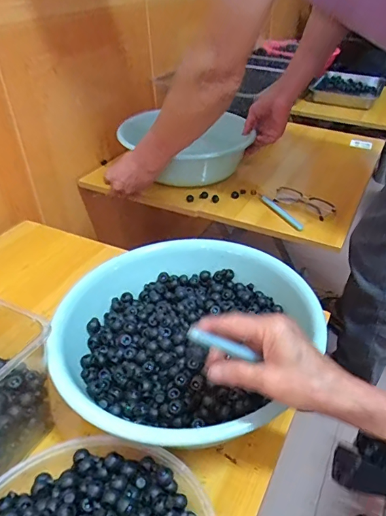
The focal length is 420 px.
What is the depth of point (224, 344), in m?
0.341
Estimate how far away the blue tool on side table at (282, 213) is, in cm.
84.7
